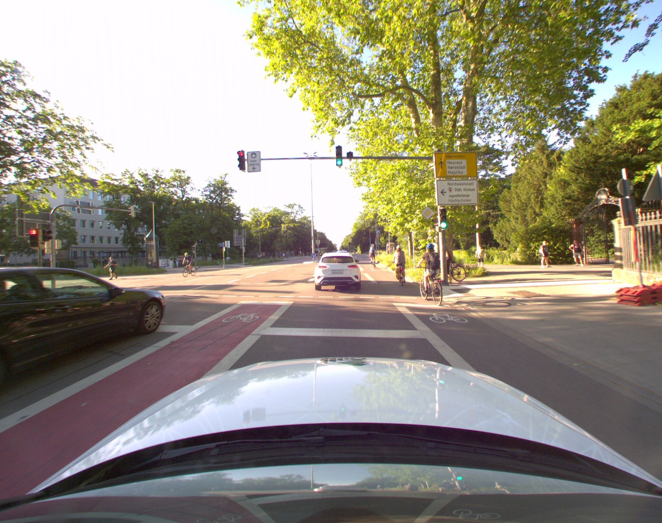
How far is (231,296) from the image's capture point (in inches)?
412

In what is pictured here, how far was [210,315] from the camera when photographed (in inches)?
286

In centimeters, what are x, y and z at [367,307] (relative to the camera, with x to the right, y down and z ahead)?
(99, 123, 778)

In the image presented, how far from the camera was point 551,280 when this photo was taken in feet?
35.2

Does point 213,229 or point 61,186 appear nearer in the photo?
point 61,186

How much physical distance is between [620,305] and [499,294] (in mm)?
2843

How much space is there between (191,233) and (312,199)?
27.2 meters

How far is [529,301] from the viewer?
24.5ft

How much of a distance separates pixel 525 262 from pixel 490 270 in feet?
26.4

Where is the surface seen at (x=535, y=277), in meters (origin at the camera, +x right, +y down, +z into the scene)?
(8.52, 0.66, 11.70)

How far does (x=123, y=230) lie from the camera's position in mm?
56433

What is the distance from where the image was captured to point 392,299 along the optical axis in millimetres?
9115

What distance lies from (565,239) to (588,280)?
42.2ft

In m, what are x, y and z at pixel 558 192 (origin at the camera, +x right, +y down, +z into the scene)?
(20.54, -6.14, 24.95)

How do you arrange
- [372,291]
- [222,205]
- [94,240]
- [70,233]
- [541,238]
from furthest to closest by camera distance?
[94,240] > [222,205] > [70,233] > [541,238] > [372,291]

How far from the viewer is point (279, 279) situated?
51.9ft

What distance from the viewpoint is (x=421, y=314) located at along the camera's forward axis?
22.8 feet

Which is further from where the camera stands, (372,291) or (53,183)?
(53,183)

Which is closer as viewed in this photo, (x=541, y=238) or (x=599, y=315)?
(x=599, y=315)

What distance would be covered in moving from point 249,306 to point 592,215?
29117 millimetres

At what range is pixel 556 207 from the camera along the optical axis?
987 inches

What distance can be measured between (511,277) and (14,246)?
5676 cm

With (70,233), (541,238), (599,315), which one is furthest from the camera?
(70,233)
